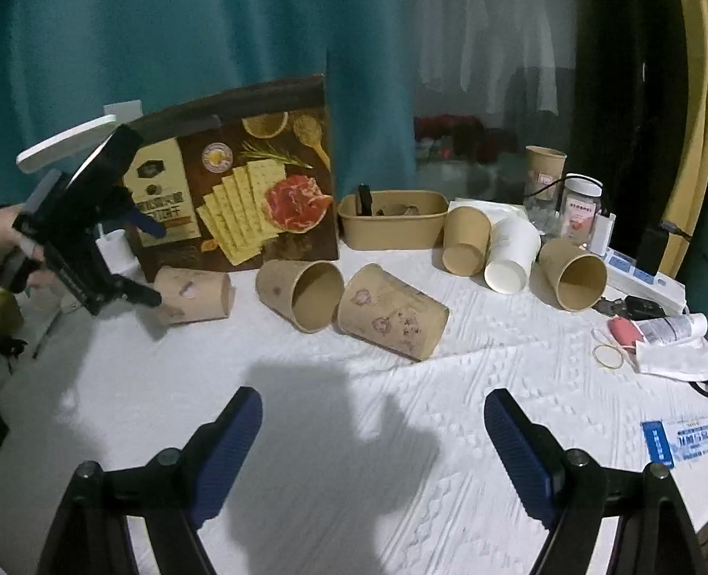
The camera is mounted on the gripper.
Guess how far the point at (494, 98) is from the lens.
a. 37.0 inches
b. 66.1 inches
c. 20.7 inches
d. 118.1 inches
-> a
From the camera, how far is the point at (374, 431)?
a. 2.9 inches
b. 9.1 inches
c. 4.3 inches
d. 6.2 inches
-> b
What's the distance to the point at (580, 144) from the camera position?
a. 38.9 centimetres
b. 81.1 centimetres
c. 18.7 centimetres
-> b
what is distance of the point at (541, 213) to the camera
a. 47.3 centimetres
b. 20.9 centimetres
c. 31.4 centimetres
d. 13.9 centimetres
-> a
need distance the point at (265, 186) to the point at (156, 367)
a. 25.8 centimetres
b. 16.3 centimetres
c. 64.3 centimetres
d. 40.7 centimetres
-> a
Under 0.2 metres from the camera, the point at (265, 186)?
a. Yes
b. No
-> b
